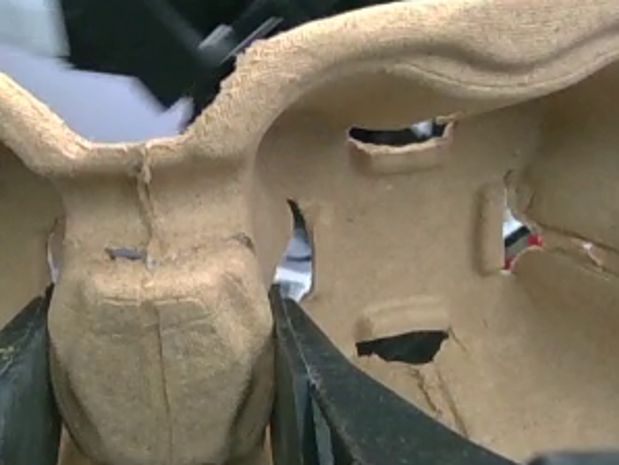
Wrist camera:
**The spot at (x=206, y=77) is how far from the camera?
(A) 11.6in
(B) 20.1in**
A

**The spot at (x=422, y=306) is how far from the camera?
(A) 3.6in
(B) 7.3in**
B

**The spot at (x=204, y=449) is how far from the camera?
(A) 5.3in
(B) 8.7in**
A

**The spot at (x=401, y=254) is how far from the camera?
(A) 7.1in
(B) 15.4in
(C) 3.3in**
A

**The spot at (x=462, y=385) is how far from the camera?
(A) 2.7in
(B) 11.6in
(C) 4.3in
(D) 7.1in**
D

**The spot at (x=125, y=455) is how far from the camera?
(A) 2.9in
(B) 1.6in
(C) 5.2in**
C

